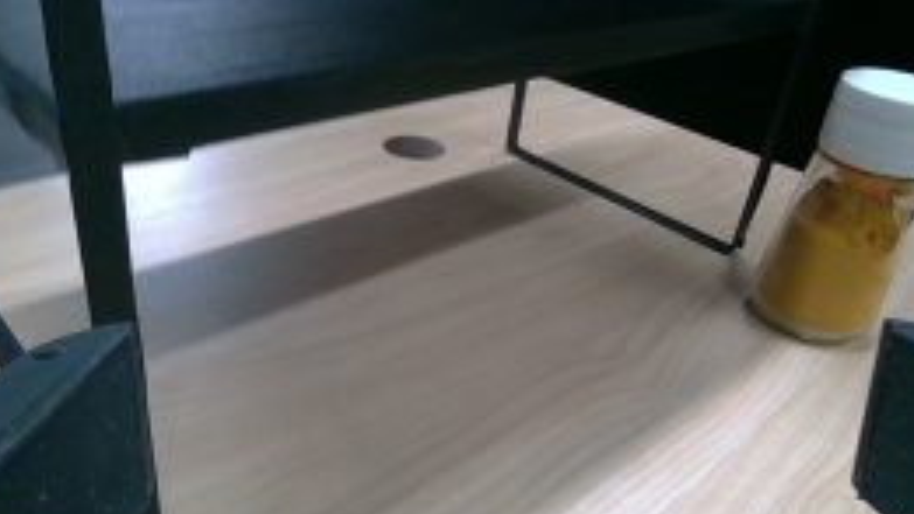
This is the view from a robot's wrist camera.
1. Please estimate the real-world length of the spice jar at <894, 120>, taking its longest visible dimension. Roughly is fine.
16 centimetres
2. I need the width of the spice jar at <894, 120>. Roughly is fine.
6 centimetres
